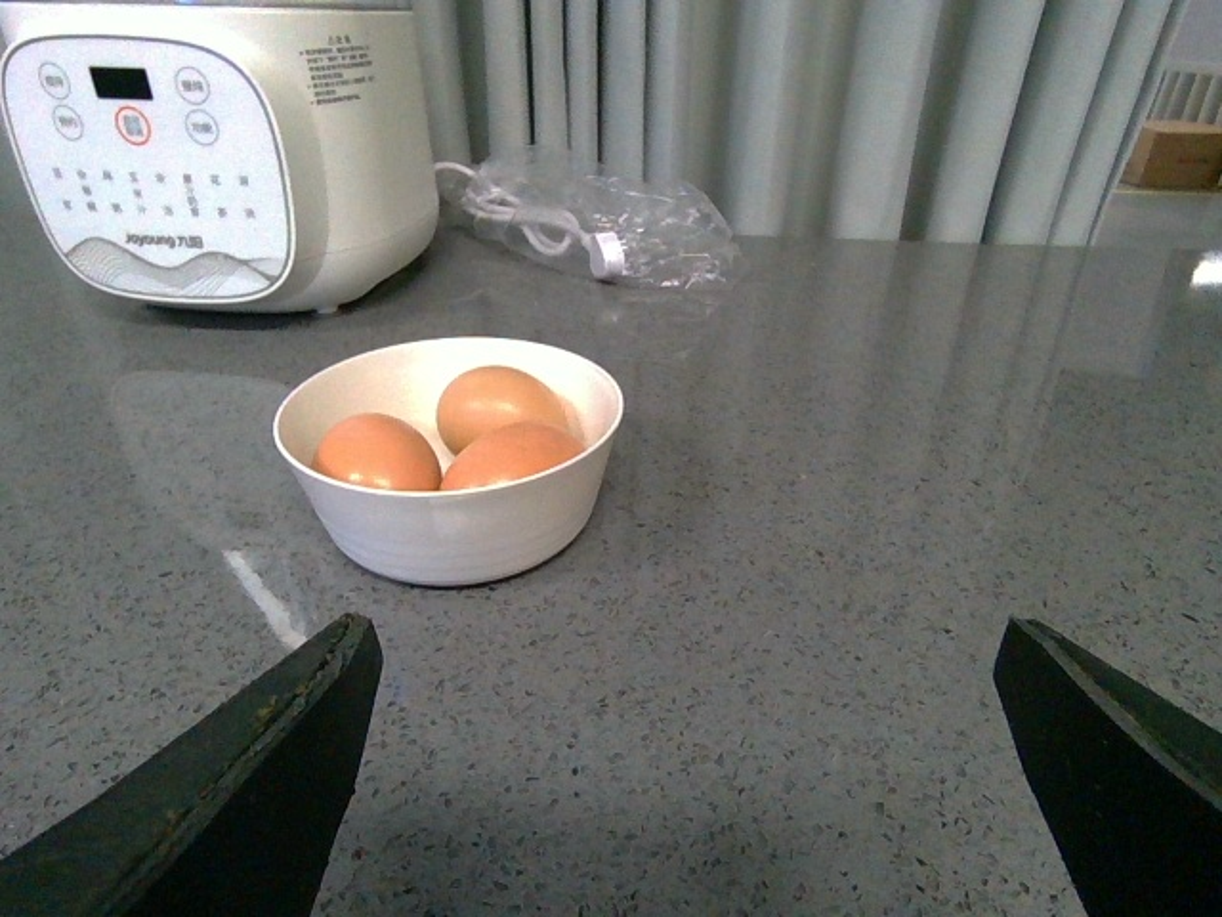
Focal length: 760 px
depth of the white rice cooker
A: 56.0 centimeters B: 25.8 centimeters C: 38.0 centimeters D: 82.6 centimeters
C
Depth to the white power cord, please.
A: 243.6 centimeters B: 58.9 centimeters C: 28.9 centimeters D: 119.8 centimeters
B
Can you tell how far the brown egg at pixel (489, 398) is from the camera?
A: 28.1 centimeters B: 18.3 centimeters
A
